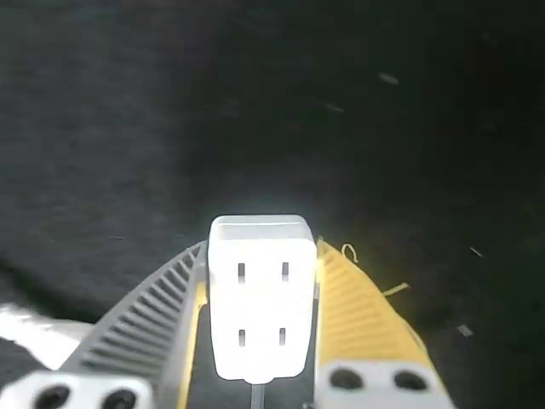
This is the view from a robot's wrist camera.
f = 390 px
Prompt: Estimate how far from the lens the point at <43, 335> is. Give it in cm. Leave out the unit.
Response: 13.8

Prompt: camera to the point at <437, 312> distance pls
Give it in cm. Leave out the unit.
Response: 15.3

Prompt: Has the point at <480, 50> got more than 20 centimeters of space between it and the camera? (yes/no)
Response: no

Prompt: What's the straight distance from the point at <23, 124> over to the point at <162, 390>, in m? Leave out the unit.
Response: 0.085

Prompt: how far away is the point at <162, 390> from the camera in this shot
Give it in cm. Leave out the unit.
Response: 7.6

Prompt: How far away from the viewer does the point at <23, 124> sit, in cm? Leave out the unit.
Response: 11.3

